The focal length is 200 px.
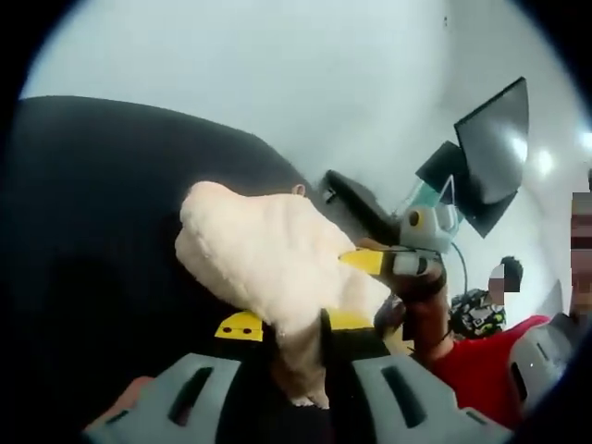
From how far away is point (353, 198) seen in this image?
118.5 centimetres

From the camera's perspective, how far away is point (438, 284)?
0.225 meters

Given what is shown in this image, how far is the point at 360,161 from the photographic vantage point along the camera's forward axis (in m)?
1.329

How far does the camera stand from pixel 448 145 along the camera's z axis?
82.7 cm

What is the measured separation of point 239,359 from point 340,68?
34.57 inches

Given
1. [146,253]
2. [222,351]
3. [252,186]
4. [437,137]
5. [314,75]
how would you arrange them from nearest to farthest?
[222,351], [146,253], [252,186], [314,75], [437,137]

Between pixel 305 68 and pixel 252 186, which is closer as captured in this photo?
pixel 252 186

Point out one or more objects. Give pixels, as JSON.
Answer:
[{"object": "fluffy cream towel", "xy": [268, 259]}, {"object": "black table", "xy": [83, 203]}, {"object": "red sleeve", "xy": [486, 375]}]

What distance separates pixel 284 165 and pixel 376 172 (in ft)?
4.373

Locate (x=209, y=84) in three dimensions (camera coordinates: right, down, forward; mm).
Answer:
(-249, -381, 399)

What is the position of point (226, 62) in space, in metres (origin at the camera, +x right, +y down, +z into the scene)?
(-0.199, -0.435, 0.369)

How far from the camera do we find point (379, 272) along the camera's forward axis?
20.0 cm

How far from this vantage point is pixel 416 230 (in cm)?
24.6

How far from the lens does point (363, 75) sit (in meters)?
0.672

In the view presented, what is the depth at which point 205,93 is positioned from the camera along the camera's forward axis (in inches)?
16.37

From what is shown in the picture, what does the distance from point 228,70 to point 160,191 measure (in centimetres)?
44.5

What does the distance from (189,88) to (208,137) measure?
0.184 metres

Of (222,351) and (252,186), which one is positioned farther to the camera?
(252,186)
